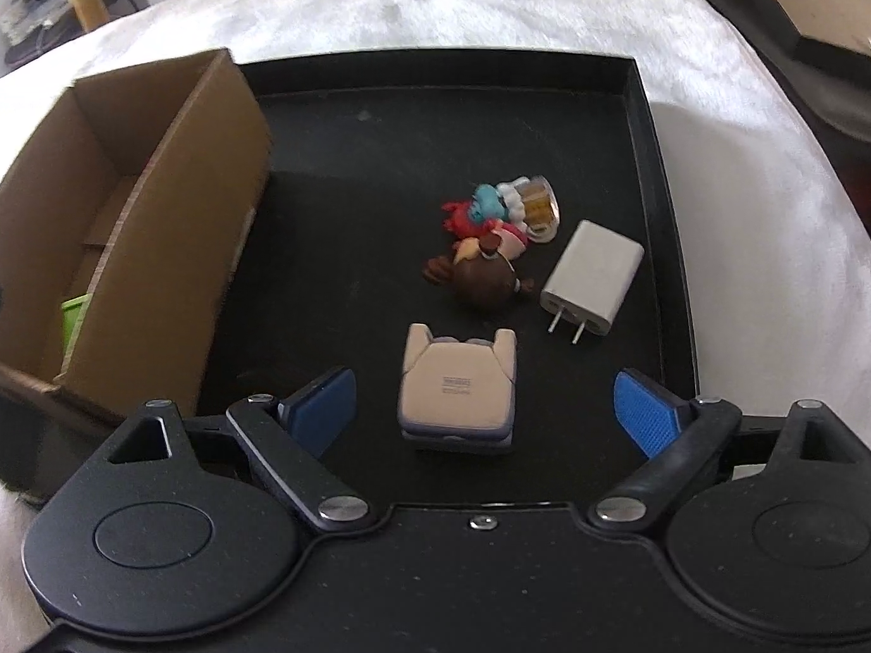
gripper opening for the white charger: 1.3 inches
